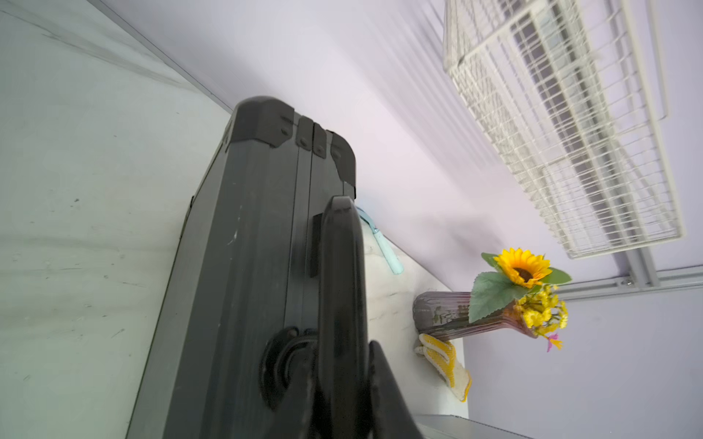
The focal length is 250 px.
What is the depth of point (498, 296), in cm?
39.2
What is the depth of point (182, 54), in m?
0.387
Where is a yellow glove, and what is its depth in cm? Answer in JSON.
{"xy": [438, 351], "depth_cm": 52.8}
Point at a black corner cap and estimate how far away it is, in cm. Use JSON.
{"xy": [264, 115], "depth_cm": 16.2}
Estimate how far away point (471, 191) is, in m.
0.471
